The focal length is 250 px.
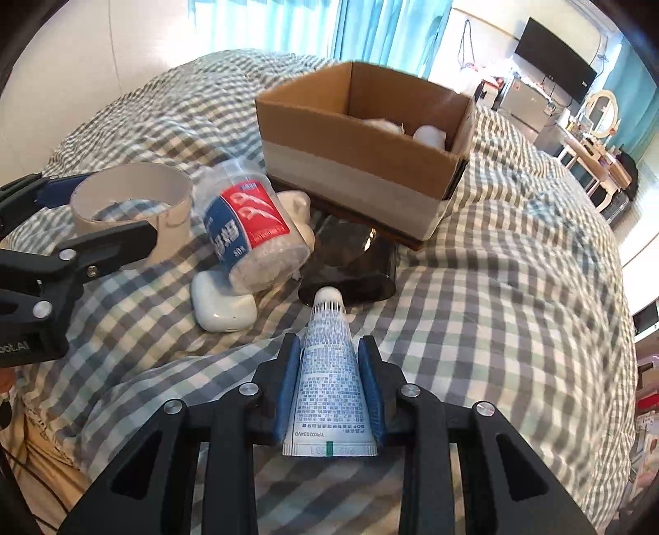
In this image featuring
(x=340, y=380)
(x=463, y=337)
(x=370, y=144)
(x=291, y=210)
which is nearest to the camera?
(x=340, y=380)

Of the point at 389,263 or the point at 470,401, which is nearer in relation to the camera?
the point at 470,401

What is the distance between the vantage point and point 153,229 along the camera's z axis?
97 mm

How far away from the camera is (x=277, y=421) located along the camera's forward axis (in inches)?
2.56

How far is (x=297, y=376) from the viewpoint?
0.319 feet

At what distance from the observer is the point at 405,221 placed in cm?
21.0

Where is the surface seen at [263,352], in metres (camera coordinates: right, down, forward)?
(-0.040, 0.046, 0.145)

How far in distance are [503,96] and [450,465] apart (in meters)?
2.08

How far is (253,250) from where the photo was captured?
0.482 feet

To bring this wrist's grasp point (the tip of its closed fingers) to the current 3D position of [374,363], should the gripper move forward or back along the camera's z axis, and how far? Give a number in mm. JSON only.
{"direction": "back", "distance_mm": 38}

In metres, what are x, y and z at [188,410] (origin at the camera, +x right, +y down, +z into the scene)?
(-0.045, 0.043, 0.063)

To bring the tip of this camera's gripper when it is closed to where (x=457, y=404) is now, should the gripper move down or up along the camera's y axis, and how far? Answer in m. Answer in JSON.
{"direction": "down", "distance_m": 0.021}

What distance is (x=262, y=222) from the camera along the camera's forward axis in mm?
152

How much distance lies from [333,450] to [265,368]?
3.8 cm

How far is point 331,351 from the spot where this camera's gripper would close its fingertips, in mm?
25

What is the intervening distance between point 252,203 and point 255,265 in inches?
1.62

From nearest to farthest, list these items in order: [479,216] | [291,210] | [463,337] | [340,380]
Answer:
[340,380] → [463,337] → [291,210] → [479,216]

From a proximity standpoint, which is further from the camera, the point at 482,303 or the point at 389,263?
the point at 389,263

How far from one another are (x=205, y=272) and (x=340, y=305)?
0.11 meters

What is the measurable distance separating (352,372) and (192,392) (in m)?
0.08

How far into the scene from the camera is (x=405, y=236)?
224 mm

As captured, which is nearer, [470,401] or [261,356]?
[470,401]

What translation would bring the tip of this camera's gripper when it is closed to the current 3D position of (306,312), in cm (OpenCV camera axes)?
(-1.9, -0.9, 6.3)

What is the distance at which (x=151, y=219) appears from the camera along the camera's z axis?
3.80 inches

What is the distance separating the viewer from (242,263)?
148 millimetres

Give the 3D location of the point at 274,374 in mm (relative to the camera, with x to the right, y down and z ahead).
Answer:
(-19, 34, 83)

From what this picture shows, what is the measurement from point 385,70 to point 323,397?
0.39 meters
